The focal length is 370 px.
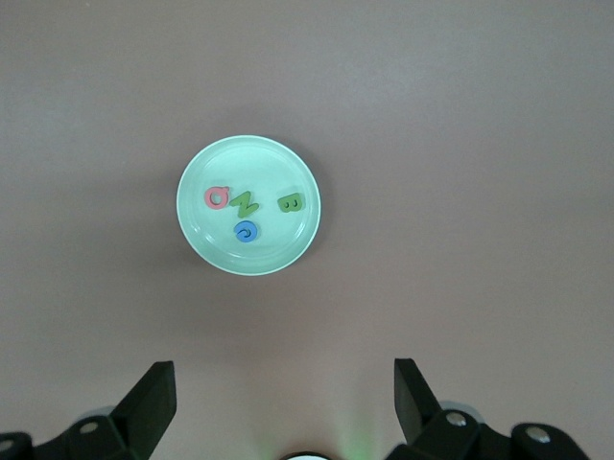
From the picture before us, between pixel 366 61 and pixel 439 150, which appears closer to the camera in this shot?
pixel 366 61

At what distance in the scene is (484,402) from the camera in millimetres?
634

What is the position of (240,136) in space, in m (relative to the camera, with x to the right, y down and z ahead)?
(-0.089, -0.124, 0.482)

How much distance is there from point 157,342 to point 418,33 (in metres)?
0.594

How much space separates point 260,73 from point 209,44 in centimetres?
7.3

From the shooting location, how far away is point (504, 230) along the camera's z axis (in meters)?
0.547

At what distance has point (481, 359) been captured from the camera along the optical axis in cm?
61.0

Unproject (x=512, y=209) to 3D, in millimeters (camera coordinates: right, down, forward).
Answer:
(297, -32, 538)

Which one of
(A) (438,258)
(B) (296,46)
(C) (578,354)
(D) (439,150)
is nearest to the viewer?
(B) (296,46)

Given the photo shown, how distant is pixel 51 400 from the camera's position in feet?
2.059

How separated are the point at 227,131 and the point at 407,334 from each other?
41.5cm

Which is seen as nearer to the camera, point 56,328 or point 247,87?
point 247,87

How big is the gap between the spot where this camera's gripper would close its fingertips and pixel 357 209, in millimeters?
394

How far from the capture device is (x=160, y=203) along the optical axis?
53.4cm

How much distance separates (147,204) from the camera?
1.753 ft

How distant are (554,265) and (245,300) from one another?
1.567 ft

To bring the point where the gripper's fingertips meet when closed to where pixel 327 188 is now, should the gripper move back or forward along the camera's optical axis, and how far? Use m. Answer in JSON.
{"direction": "forward", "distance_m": 0.366}

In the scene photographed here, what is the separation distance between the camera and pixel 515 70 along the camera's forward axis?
48.5 cm

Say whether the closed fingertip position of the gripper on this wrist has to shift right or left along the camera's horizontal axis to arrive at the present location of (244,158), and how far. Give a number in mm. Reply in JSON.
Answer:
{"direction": "left", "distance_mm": 79}

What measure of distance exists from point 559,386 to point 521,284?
21.4 centimetres

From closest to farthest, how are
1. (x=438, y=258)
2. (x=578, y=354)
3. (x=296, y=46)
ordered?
(x=296, y=46)
(x=438, y=258)
(x=578, y=354)

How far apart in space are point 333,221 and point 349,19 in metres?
0.266

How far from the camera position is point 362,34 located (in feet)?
1.551

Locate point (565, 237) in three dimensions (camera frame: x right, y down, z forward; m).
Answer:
(0.384, 0.008, 0.550)

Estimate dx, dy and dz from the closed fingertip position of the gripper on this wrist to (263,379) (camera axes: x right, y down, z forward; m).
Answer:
(-0.066, 0.188, 0.454)

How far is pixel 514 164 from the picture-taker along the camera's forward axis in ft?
1.705

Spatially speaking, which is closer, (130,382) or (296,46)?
(296,46)
